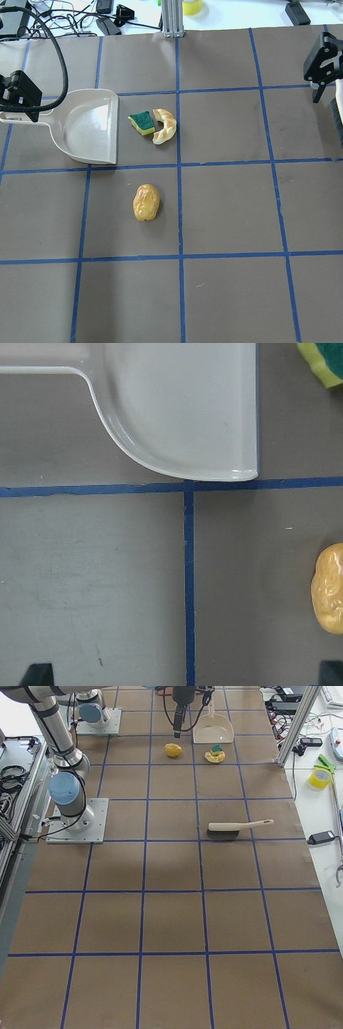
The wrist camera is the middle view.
Q1. What forward distance along the tool axis separates the fingertips from the beige dustpan at x=175, y=400 (inches)? Return JSON.
A1. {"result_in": 12.6}

